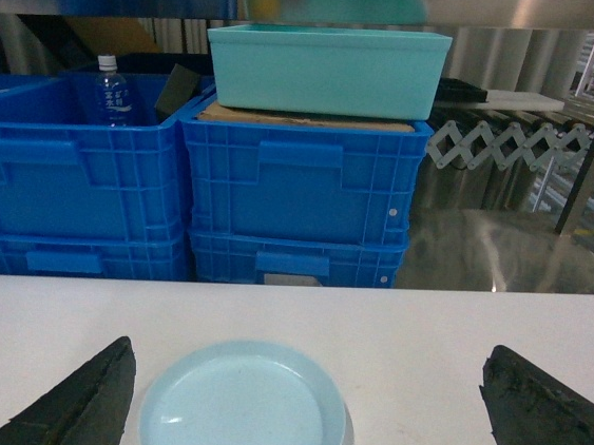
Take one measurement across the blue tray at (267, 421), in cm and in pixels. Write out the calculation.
Physical size ~ 18.7 cm
Opposite edges: (139, 421), (349, 421)
Size in pixels = 349 - 139 = 210 px
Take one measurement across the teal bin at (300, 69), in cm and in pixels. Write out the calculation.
Physical size ~ 29.7 cm
Opposite edges: (213, 64), (440, 77)
Size in pixels = sqrt((440 - 213)**2 + (77 - 64)**2) = 227 px
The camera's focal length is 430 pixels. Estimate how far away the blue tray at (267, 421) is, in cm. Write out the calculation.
Distance from the camera = focal length * physical size / size in pixels = 430 * 18.7 / 210 = 38.3 cm
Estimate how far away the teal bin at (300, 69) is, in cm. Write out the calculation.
Distance from the camera = focal length * physical size / size in pixels = 430 * 29.7 / 227 = 56.3 cm
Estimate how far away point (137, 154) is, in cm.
51.0
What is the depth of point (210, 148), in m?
0.538
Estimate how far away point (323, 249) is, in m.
0.589
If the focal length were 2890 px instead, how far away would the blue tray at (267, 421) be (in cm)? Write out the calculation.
Distance from the camera = focal length * physical size / size in pixels = 2890 * 18.7 / 210 = 257.3 cm
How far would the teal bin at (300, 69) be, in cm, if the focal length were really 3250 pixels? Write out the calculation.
Distance from the camera = focal length * physical size / size in pixels = 3250 * 29.7 / 227 = 425.2 cm
